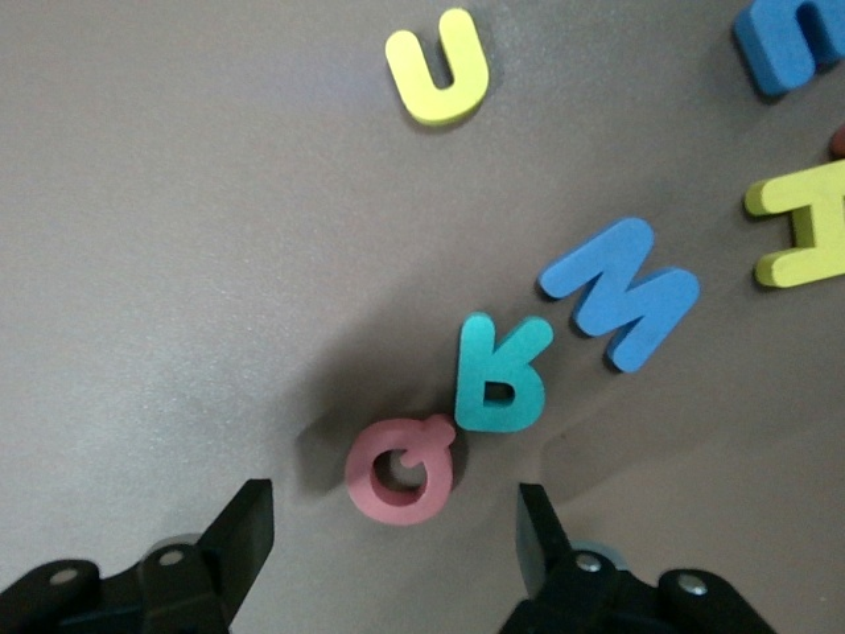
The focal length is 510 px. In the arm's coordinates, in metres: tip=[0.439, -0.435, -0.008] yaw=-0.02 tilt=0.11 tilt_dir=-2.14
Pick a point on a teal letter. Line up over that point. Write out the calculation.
Teal letter: pixel (499, 377)
Spot straight below the gripper: (394, 516)
Error right in the image ~ 0.032 m
Error up in the image ~ 0.048 m
Image right, in the arm's axes = (cos(yaw), sin(yaw)) = (cos(-0.02), sin(-0.02)) = (1.000, -0.020)
Image up, in the arm's axes = (-sin(yaw), cos(yaw)) = (0.020, 1.000)
Move = error right * image right + error up * image up = 0.032 * (1.000, -0.020) + 0.048 * (0.020, 1.000) = (0.033, 0.047) m
New position = tip + move = (0.439, -0.435) + (0.033, 0.047) = (0.472, -0.388) m
Length of the move = sqrt(0.033**2 + 0.047**2) = 0.057 m
Lined up to begin with (within 0.02 m)? 0.057 >= 0.02, so no
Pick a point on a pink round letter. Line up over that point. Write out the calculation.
Pink round letter: pixel (399, 468)
Spot straight below the gripper: (394, 516)
Error right in the image ~ 0.002 m
Error up in the image ~ 0.016 m
Image right, in the arm's axes = (cos(yaw), sin(yaw)) = (cos(-0.02), sin(-0.02)) = (1.000, -0.020)
Image up, in the arm's axes = (-sin(yaw), cos(yaw)) = (0.020, 1.000)
Move = error right * image right + error up * image up = 0.002 * (1.000, -0.020) + 0.016 * (0.020, 1.000) = (0.002, 0.016) m
New position = tip + move = (0.439, -0.435) + (0.002, 0.016) = (0.441, -0.419) m
Length of the move = sqrt(0.002**2 + 0.016**2) = 0.016 m
Lined up to begin with (within 0.02 m)? 0.016 < 0.02, so yes
